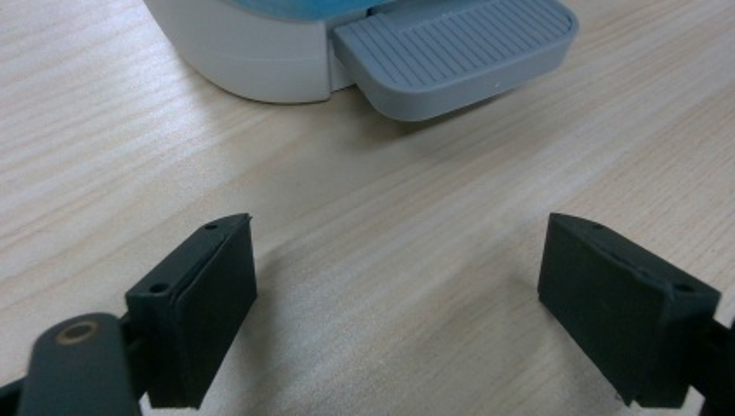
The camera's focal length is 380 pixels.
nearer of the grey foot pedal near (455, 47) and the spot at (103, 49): grey foot pedal near (455, 47)
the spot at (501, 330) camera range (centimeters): 10.2
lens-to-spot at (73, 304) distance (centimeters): 10.2
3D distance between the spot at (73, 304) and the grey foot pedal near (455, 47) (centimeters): 12.9
